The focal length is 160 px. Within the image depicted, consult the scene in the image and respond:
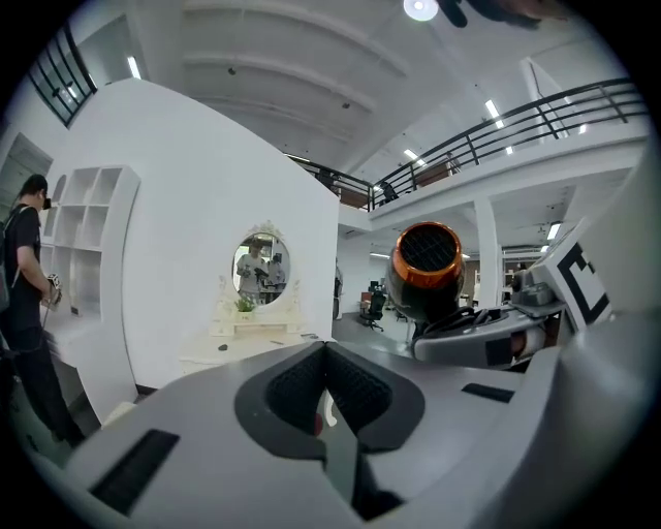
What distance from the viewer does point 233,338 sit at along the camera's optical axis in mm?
891

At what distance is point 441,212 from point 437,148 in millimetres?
1381

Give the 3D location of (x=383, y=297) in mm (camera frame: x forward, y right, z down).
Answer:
(4182, 1553, 914)

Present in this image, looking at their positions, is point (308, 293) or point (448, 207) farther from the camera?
point (448, 207)

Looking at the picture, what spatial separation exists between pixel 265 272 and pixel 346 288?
3626 mm

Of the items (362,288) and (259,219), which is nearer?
(259,219)

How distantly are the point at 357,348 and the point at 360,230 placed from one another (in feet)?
12.165

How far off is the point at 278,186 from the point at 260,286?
0.847m

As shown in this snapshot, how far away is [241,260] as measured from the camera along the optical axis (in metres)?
1.066

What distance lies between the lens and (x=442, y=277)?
0.327ft

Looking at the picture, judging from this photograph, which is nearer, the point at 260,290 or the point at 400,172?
the point at 260,290

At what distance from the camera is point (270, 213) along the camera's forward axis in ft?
3.842

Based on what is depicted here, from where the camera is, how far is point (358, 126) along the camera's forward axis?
12.192ft

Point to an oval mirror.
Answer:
[260, 272]

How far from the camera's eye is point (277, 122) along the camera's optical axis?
3.578 metres

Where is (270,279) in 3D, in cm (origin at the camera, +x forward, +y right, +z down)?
(117.2, -45.4, 11.7)

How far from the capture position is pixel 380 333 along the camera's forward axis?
3478 millimetres

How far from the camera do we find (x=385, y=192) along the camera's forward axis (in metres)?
3.421
